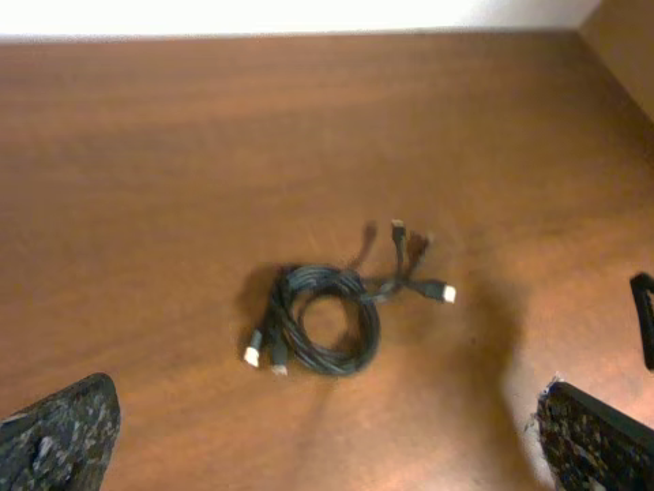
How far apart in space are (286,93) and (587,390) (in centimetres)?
52.6

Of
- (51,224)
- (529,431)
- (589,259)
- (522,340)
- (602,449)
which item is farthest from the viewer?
(589,259)

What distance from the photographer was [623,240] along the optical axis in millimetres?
658

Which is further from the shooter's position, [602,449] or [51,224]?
[51,224]

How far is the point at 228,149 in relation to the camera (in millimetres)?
521

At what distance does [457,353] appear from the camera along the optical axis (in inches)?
18.93

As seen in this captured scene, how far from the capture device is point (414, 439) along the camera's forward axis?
0.424 metres

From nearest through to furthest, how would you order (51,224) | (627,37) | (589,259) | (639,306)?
(639,306)
(51,224)
(589,259)
(627,37)

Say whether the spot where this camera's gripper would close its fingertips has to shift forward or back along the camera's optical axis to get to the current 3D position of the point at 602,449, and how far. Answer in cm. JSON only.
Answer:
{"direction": "back", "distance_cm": 2.0}

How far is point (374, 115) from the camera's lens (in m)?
0.622

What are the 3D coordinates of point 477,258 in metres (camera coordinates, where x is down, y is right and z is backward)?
(0.016, 0.191, -0.555)

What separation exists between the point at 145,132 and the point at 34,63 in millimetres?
144

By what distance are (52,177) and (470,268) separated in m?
0.470

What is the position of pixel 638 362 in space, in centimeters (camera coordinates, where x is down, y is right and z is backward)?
(15.0, 40.1, -55.3)

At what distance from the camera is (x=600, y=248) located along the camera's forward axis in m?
0.633

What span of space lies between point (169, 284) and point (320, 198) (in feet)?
0.651

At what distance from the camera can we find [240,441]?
14.95 inches

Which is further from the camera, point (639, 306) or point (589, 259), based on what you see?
point (589, 259)

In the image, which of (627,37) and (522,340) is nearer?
(522,340)

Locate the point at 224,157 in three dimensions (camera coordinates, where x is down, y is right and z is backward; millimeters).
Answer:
(-101, -118, -513)

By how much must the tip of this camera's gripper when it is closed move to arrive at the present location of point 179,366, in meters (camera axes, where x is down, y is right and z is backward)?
(0.072, -0.132, -0.298)

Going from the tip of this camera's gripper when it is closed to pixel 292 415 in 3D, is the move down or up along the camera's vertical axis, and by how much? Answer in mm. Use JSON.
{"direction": "down", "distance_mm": 120}

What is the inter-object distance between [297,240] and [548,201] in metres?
0.401

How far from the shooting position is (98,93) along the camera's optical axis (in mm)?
503

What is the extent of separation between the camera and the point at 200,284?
1.426 ft

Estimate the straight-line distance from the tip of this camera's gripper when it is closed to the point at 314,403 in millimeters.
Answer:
337

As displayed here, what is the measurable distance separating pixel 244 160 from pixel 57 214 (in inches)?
7.82
